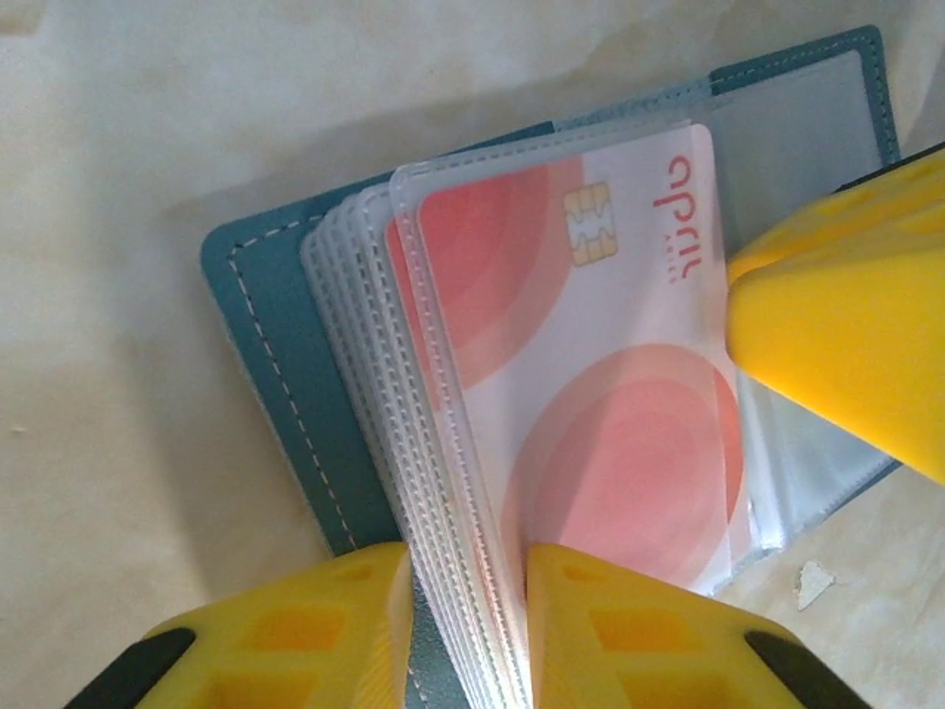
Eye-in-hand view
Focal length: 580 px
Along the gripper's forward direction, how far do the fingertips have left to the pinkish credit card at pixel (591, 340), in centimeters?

1.4 centimeters

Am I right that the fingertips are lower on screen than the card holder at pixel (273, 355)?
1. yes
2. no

1. yes

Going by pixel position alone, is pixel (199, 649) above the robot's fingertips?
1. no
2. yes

1. no

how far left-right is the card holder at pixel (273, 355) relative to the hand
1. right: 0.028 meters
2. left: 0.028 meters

2. left: 0.028 meters

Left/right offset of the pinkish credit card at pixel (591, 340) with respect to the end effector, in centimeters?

Right: 1.9 centimeters

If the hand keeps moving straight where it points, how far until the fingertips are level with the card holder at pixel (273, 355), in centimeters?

0.5 centimeters

